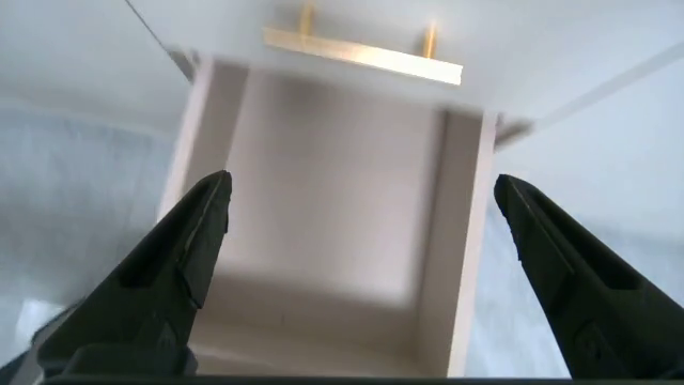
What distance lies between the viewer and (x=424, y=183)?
0.507 metres

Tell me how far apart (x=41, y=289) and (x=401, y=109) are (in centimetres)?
92.1

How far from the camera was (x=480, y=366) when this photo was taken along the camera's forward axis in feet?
2.764

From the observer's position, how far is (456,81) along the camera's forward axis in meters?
0.268

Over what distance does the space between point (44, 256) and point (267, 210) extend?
697 millimetres

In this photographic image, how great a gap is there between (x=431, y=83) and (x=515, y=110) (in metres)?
0.096

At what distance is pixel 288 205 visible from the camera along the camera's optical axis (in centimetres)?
50.2

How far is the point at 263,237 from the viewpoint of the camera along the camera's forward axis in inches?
19.59

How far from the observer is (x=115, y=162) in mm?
855

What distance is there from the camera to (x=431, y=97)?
34.9 cm

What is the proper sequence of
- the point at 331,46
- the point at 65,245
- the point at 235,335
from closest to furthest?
the point at 331,46
the point at 235,335
the point at 65,245

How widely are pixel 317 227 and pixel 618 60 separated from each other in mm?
373

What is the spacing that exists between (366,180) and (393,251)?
0.110 meters

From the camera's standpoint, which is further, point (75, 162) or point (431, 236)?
point (75, 162)

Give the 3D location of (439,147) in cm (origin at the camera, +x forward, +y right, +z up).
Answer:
(51.0, 14.5, 6.6)

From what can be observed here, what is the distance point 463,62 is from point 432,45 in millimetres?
35

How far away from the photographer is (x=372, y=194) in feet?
1.660

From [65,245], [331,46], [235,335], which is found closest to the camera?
[331,46]

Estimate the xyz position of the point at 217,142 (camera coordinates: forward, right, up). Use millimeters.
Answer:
(433, -153, 61)

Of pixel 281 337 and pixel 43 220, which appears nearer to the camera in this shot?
pixel 281 337

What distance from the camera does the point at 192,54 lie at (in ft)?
1.095

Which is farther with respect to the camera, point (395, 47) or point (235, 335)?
point (235, 335)

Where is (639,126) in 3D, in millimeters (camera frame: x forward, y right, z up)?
(338, 293, 64)
